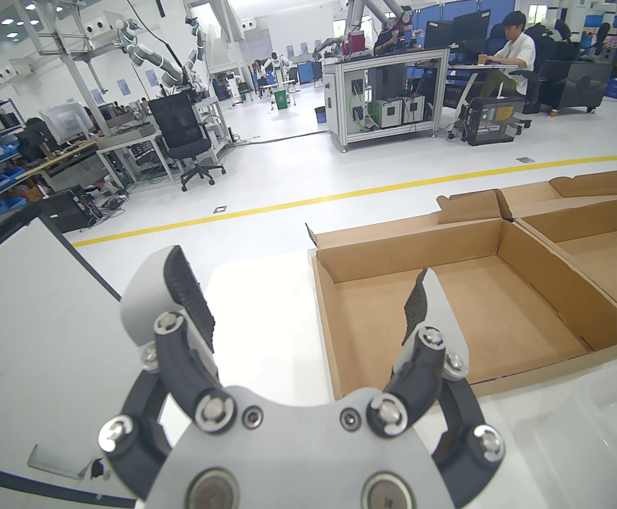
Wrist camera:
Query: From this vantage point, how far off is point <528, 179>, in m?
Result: Around 1.77m.
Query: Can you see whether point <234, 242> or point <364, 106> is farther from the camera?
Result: Point <364, 106>.
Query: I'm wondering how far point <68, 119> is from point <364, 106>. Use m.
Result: Around 3.68m.
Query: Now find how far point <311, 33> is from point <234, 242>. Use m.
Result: Around 6.14m.
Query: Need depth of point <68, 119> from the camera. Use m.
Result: Around 2.64m.
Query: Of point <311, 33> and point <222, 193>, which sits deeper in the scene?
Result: Point <311, 33>.
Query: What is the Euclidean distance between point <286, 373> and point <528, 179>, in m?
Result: Around 2.54m.
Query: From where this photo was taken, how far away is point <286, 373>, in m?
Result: Around 0.31m.
